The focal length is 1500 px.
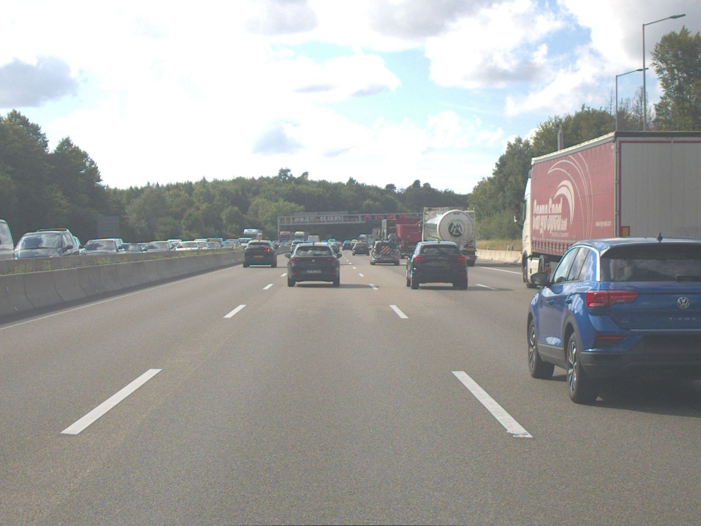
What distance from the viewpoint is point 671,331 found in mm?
12082

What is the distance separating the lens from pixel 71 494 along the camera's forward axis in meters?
9.05

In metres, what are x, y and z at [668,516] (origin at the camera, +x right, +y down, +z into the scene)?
(1.77, 1.40, 8.37)

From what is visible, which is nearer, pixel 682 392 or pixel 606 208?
pixel 682 392

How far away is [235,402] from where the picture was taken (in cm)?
1417

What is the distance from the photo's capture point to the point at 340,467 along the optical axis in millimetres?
10160

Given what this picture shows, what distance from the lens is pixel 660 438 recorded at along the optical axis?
462 inches

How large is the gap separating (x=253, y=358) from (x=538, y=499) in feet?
35.1

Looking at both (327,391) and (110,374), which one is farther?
(110,374)

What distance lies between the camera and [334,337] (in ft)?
77.4

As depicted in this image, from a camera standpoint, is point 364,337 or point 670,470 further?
point 364,337

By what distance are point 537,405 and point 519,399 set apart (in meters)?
0.47

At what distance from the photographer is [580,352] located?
14.0 metres

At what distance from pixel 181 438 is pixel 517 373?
21.2 feet

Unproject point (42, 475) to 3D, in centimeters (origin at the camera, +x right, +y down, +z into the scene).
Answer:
(-199, 136, 969)

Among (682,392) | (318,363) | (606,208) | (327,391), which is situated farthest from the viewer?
(606,208)

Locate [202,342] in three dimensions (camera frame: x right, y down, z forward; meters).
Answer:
(-2.19, 1.17, 22.14)

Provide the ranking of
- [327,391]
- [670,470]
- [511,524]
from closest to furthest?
[511,524], [670,470], [327,391]

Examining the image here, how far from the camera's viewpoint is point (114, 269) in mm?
42454

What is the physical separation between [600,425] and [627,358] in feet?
2.05

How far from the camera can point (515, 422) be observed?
41.3 ft

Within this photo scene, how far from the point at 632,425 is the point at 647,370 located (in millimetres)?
645

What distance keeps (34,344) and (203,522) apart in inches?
547
